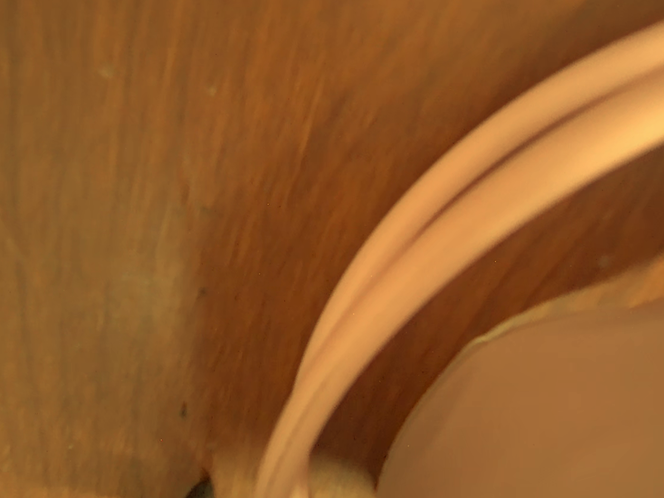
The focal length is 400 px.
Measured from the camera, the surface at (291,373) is 3 inches away.
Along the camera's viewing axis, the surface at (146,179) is 3 inches out.
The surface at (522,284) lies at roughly 3 inches from the camera.
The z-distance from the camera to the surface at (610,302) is 3 inches.
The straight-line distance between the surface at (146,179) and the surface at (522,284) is 3 inches.
